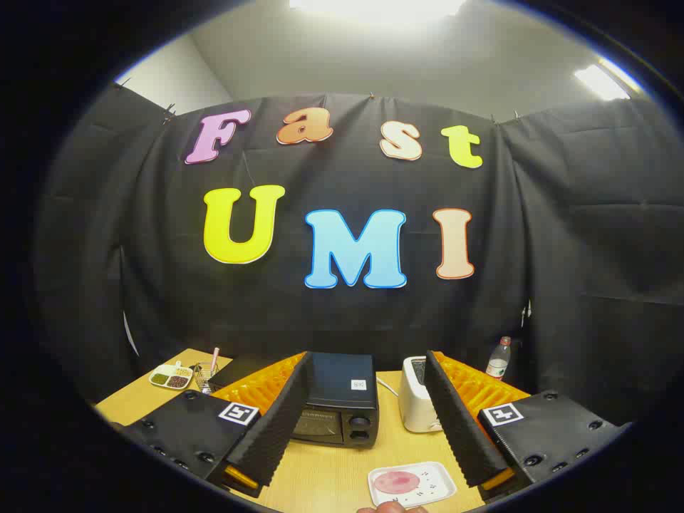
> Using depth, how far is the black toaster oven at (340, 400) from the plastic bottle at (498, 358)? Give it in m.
Approximately 0.470 meters.
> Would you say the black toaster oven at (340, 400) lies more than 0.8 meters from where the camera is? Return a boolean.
False
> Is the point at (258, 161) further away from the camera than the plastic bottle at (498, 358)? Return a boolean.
True
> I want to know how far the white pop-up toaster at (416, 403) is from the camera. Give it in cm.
Approximately 35.6 centimeters.
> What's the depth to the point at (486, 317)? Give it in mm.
Approximately 766 millimeters.
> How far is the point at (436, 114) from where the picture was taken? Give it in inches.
Approximately 34.3 inches.
